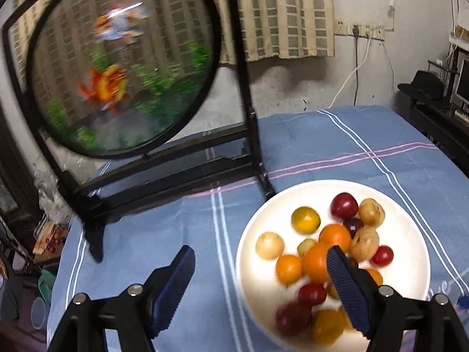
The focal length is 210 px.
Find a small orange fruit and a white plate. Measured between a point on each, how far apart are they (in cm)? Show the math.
Small orange fruit: at (289, 264), depth ≈ 23.1 cm
White plate: at (408, 274), depth ≈ 21.5 cm
Difference in the image plane ≈ 16.6 cm
Depth difference = 23.1 - 21.5 = 1.6 cm
Total distance = √(difference in the image plane² + depth difference²) = √(16.6² + 1.6²) = 16.7 cm
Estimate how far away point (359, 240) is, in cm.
23.4
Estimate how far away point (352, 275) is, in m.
0.09
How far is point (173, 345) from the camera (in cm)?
19.6
